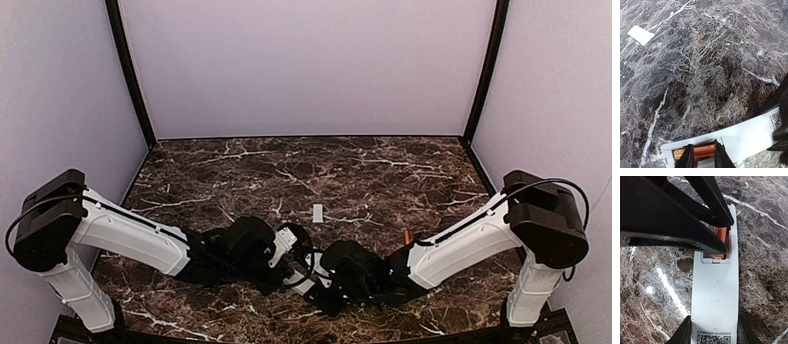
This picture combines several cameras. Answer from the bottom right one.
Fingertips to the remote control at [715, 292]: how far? approx. 3.0 cm
